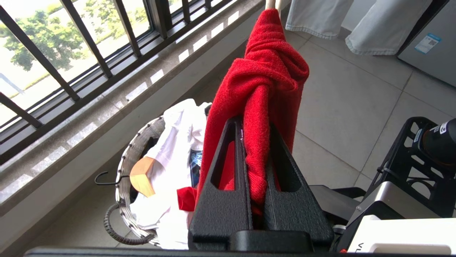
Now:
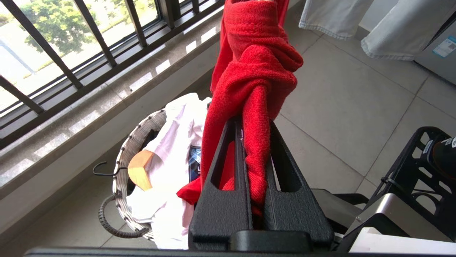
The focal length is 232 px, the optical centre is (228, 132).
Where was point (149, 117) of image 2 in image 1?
[148, 124]
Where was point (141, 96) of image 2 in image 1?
[138, 105]
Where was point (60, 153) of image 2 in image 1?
[59, 166]
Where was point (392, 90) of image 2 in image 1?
[379, 87]
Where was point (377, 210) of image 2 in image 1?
[375, 198]
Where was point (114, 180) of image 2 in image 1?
[117, 189]
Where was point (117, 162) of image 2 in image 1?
[119, 170]
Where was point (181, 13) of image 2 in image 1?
[173, 23]
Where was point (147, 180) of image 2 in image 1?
[150, 187]
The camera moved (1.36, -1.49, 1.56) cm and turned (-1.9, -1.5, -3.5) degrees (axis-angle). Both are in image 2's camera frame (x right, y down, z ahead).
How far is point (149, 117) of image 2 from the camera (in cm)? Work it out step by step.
Match in image 1: (148, 124)
Lens distortion: small
Without the rotation = (148, 124) rotated by (1.9, 1.5, 3.5) degrees = (155, 112)
Parallax in x = 155 − 149 = 6 px, too small to triangulate
Depth ≈ 68.5 cm
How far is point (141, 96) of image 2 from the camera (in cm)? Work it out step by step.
Match in image 1: (138, 105)
Lens distortion: small
Without the rotation = (138, 105) rotated by (1.9, 1.5, 3.5) degrees = (147, 92)
Parallax in x = 147 − 141 = 6 px, too small to triangulate
Depth ≈ 83.8 cm
